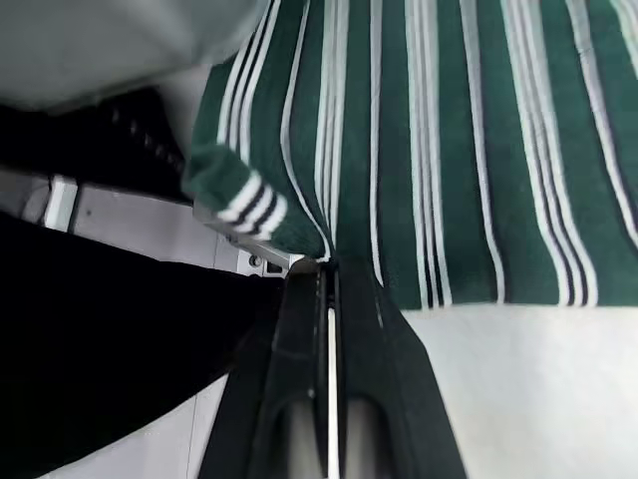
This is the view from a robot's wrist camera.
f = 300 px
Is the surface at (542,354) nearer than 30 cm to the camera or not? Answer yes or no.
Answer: Yes
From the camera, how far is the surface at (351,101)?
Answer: Roughly 12.4 cm
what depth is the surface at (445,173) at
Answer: Roughly 11.7 cm
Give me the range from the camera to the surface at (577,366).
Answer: Roughly 12.1 cm
